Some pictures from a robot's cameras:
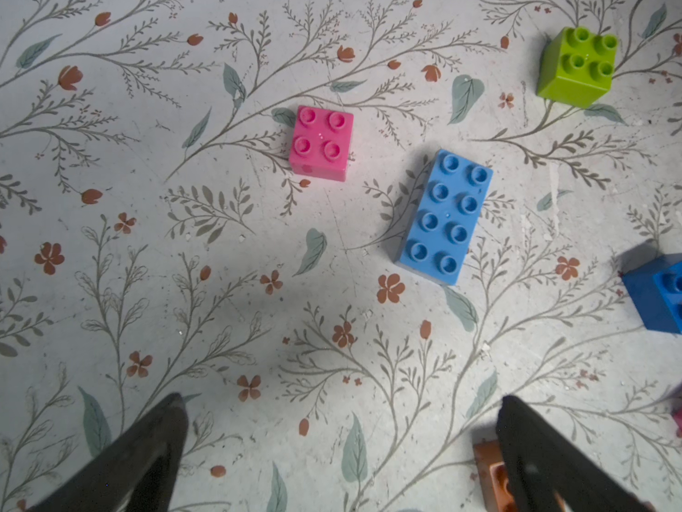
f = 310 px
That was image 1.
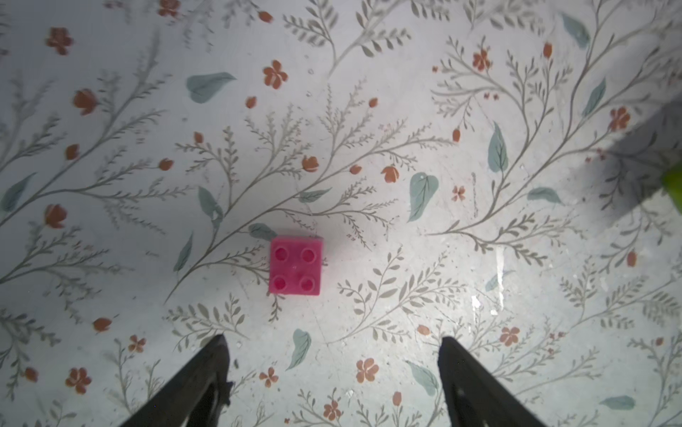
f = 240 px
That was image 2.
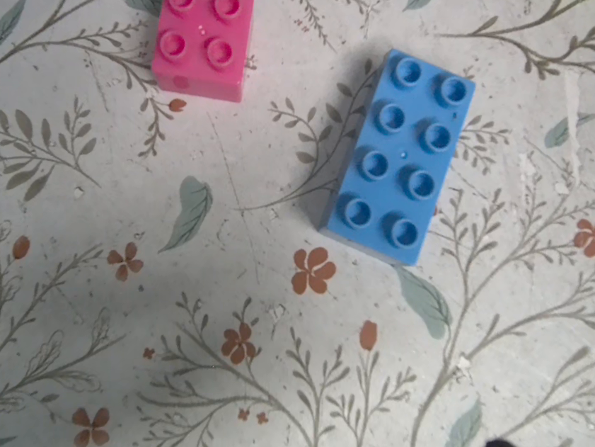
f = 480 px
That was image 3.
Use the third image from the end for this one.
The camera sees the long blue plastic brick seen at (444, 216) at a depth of 16.4 centimetres.
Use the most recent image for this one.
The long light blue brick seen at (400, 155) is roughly 3.2 centimetres across.
